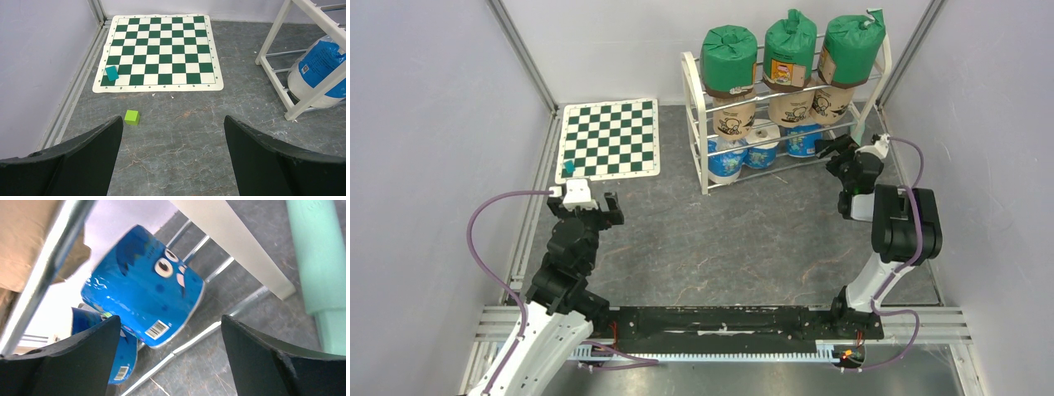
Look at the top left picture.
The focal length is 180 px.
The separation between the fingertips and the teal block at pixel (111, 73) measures thirty-six centimetres.
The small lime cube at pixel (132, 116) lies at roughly thirty-eight centimetres from the camera.
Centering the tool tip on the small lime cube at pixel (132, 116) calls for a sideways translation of nine centimetres left.
